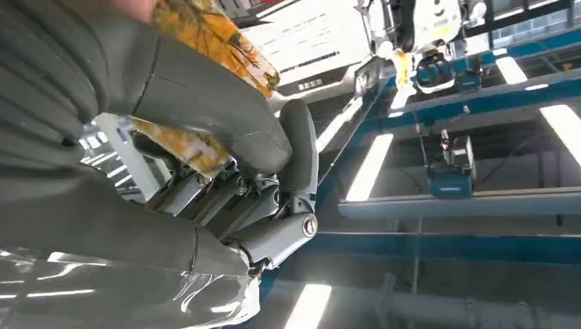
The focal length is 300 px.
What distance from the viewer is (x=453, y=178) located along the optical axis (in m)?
1.973

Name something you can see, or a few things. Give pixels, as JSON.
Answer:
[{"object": "card", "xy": [206, 41]}]

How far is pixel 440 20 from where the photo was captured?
1.611 m
